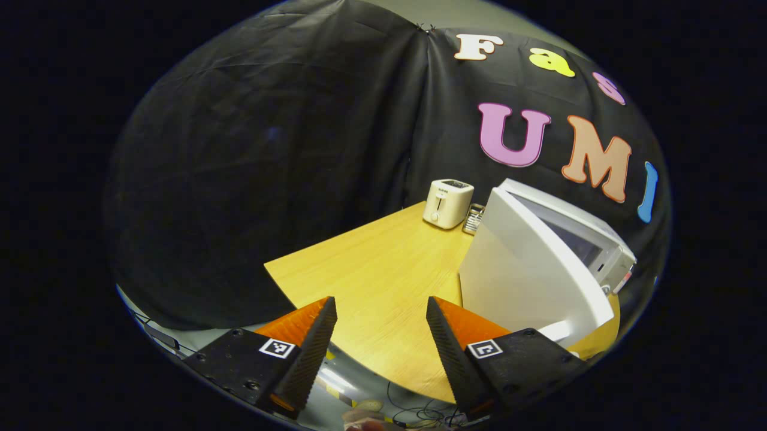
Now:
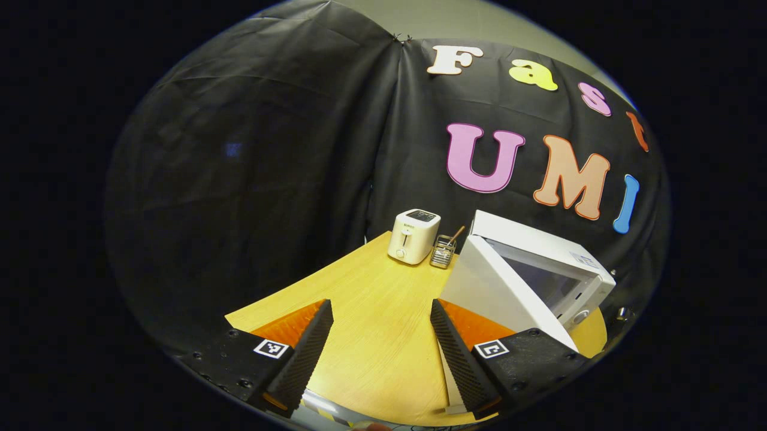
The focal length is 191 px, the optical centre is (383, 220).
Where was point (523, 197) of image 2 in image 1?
[552, 173]
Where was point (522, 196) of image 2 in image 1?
[551, 171]
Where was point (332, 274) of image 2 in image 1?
[369, 231]
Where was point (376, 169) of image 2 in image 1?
[414, 144]
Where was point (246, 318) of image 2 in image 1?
[284, 266]
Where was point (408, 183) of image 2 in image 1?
[444, 157]
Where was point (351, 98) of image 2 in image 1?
[387, 79]
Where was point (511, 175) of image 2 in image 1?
[540, 150]
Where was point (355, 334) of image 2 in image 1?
[384, 280]
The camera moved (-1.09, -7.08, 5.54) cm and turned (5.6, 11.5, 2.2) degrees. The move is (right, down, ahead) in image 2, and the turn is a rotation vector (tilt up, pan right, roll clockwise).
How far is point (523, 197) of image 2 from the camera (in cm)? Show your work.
Match in image 1: (552, 173)
Lens distortion: too large to triangulate
Estimated depth ≈ 58.1 cm
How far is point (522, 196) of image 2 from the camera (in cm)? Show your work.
Match in image 1: (551, 171)
Lens distortion: too large to triangulate
Estimated depth ≈ 58.2 cm
